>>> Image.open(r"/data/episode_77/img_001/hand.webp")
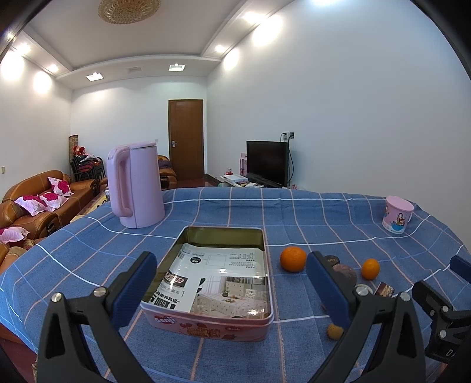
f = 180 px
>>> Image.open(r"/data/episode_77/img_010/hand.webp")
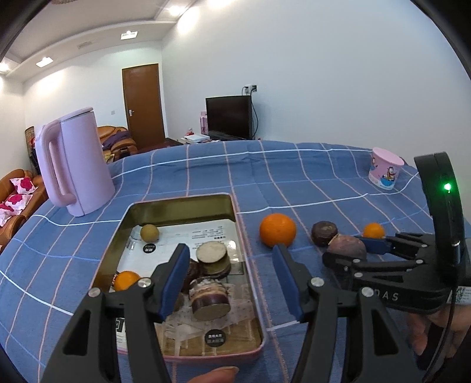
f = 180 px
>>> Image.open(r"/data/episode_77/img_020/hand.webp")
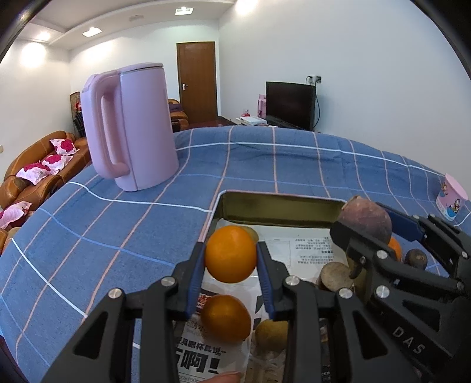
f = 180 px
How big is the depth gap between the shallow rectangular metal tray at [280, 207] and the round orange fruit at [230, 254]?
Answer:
by 0.09 m
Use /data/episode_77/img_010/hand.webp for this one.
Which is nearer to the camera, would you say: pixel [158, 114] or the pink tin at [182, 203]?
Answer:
The pink tin at [182, 203] is closest.
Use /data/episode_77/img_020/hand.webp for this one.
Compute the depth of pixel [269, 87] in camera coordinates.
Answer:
Somewhere near 1.68 m.
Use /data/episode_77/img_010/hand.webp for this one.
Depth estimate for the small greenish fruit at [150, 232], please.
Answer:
Around 0.22 m.
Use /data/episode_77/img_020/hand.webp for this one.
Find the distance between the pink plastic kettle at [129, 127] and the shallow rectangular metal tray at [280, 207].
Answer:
It comes to 0.24 m.
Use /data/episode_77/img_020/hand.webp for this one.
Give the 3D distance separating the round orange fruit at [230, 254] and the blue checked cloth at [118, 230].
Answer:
0.18 m or so.
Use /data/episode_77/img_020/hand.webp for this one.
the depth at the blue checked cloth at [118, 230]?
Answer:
The depth is 0.20 m.
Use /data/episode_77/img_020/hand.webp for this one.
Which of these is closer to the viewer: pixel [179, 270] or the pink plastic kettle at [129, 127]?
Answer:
Going with pixel [179, 270].
